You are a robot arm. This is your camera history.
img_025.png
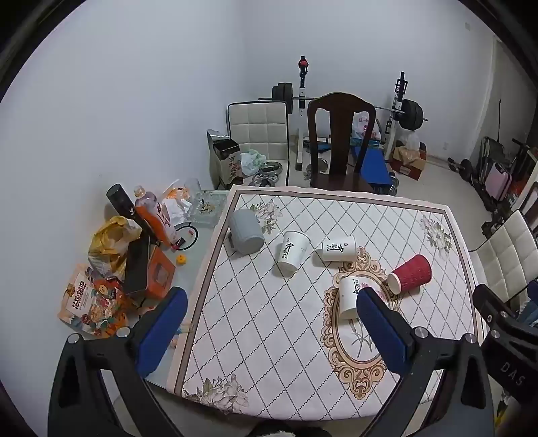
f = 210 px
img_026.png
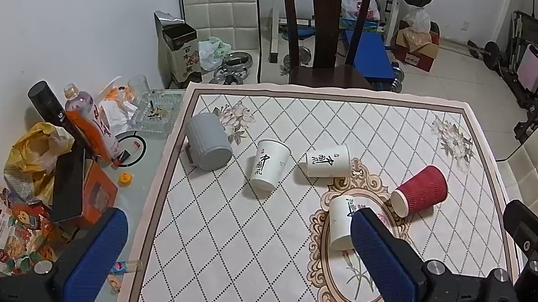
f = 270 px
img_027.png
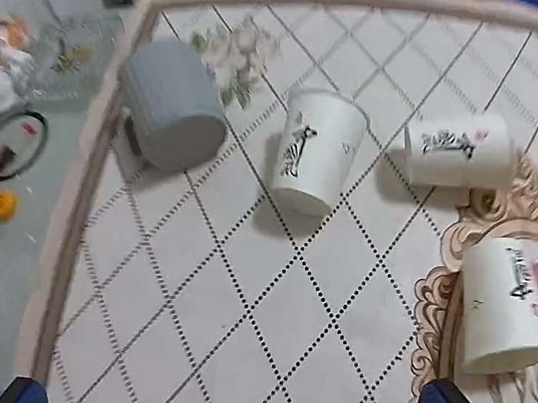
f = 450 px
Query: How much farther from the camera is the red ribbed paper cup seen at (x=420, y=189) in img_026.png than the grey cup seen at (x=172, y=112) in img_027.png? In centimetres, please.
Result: 8.3
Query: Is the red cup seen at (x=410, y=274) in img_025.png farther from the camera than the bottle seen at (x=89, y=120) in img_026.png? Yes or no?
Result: no
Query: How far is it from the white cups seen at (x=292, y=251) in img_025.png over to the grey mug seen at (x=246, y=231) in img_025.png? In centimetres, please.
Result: 12.9
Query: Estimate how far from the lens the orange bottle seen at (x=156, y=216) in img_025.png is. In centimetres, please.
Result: 52.0
